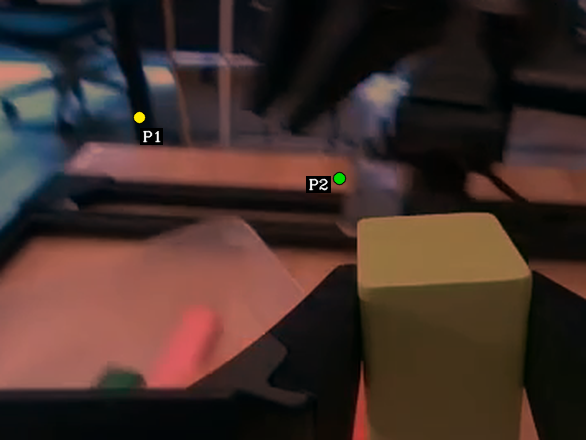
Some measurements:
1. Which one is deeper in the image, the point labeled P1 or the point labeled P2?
point labeled P1
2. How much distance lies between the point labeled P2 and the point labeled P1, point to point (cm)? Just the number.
195.6
